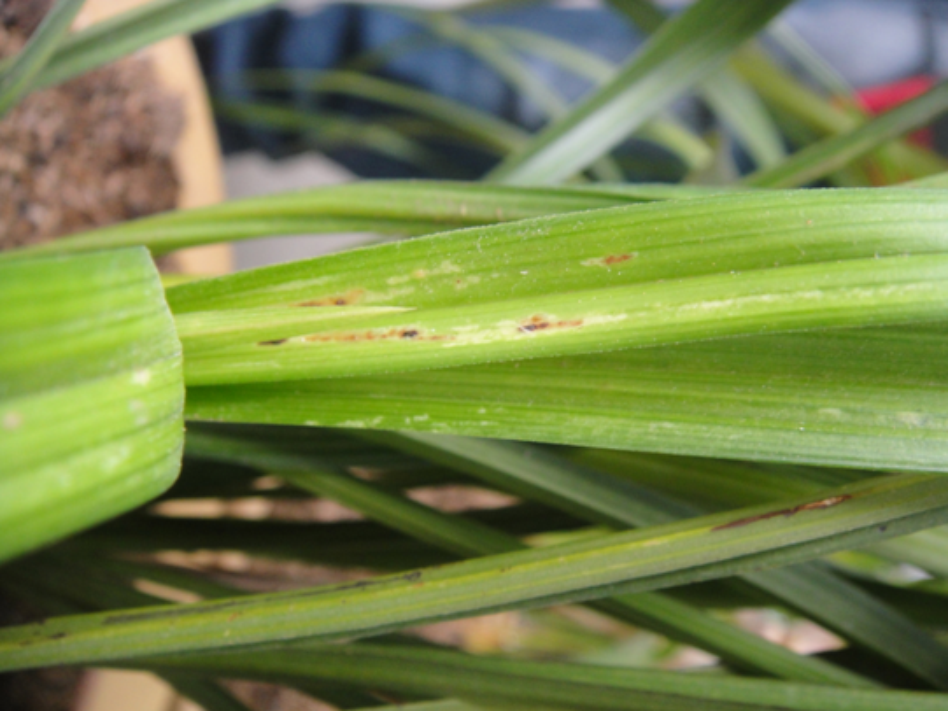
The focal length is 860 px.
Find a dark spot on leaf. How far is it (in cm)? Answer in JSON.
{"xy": [785, 512], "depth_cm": 10.7}
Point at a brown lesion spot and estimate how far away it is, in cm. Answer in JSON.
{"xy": [375, 337], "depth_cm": 8.9}
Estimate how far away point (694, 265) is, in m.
0.088
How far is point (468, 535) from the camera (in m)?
0.140
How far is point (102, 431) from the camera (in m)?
0.073
